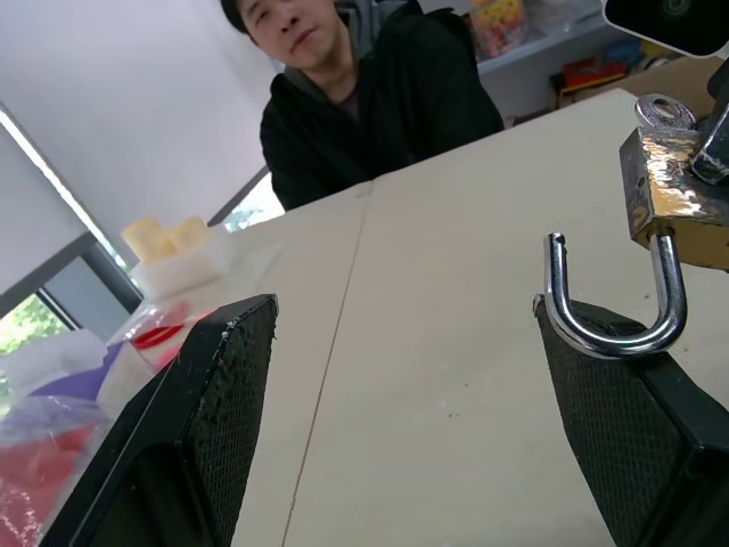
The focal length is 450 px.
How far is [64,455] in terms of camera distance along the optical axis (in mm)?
290

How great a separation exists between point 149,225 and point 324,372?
0.405 metres

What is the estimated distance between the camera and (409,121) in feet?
2.753

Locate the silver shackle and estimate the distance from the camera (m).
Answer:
[616,345], 0.068 m

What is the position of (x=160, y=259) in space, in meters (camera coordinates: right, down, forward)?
(-0.280, -0.022, 0.611)

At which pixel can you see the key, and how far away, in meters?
(666, 111), 0.096 meters

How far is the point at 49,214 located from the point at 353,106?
1.920 ft

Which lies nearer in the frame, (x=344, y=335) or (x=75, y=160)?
(x=344, y=335)

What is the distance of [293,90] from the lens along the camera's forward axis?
2.848 ft

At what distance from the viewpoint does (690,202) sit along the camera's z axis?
74 mm

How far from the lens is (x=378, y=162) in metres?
0.868

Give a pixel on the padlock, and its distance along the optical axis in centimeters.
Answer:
(673, 213), 7.2 centimeters

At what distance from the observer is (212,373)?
2.62 inches

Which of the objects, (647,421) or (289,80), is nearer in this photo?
(647,421)

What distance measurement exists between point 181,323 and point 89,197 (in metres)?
0.527

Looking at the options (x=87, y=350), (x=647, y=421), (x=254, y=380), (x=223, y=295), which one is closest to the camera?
(x=647, y=421)

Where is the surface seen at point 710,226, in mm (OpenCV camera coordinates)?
(56, -8, 71)

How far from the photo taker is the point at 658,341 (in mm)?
65

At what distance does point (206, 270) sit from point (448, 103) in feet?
1.717

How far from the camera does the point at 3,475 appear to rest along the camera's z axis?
0.951 ft
